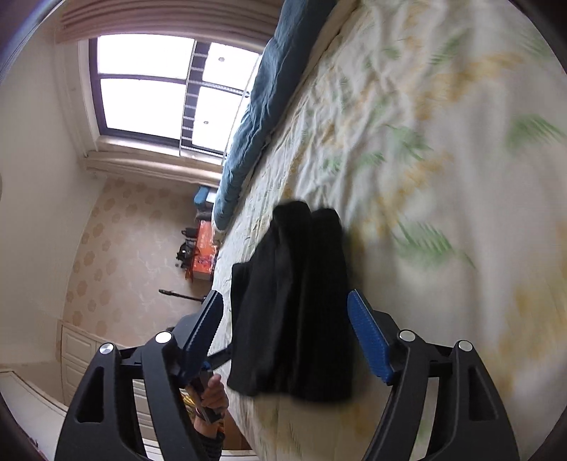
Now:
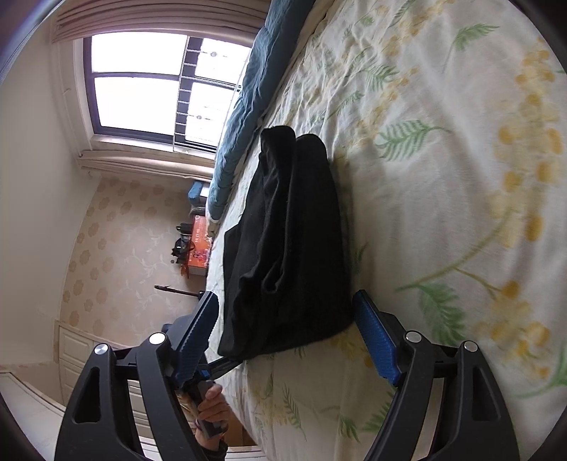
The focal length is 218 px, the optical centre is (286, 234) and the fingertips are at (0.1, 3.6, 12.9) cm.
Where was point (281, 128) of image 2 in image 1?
[294, 204]
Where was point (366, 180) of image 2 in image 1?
[380, 280]
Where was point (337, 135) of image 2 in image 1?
[353, 204]
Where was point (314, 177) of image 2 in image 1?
[327, 263]
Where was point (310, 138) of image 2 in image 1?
[326, 216]
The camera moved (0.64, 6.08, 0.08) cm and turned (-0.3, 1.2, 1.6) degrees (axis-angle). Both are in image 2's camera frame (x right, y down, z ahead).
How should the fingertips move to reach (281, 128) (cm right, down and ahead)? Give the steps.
Same point in image 1: (294, 204)
Lens distortion: too large to triangulate
Depth by eye ≈ 16.5 cm
Right of the camera ≈ -0.4 cm
Down from the camera ≈ -8.8 cm
From the fingertips = (right, down, depth) − fingertips = (-0.4, -8.8, 16.5) − (0.1, 3.6, 12.9) = (-0.5, -12.4, 3.6) cm
Between the fingers? no
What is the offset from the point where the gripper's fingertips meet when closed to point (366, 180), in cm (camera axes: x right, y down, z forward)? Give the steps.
Same point in image 1: (380, 280)
Lens distortion: too large to triangulate
Depth by eye ≈ 13.5 cm
Right of the camera ≈ 5.3 cm
Down from the camera ≈ -3.6 cm
From the fingertips = (right, down, depth) − fingertips = (5.3, -3.6, 13.5) − (0.1, 3.6, 12.9) = (5.2, -7.2, 0.6) cm
Between the fingers? no
